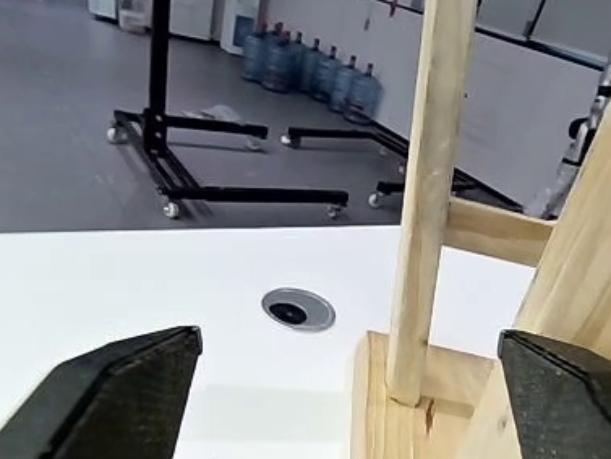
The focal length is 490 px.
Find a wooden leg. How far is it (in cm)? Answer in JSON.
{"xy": [414, 323], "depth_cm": 25.8}
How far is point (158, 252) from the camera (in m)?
0.40
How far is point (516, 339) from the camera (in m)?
0.09
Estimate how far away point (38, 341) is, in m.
0.29
